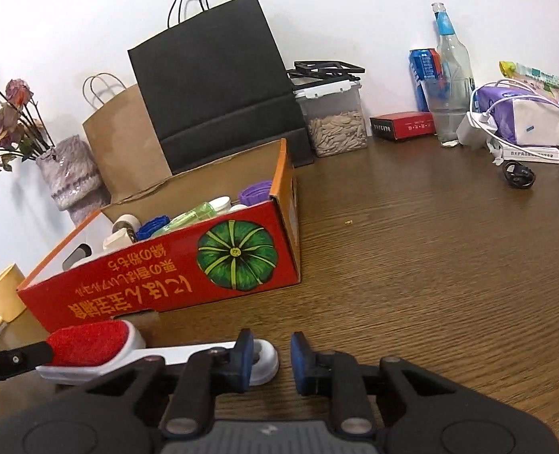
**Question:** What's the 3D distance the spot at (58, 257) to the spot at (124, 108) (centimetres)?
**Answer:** Roughly 34.8 cm

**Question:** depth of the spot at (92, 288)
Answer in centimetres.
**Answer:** Roughly 23.1 cm

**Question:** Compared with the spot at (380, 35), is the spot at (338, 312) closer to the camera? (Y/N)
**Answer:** Y

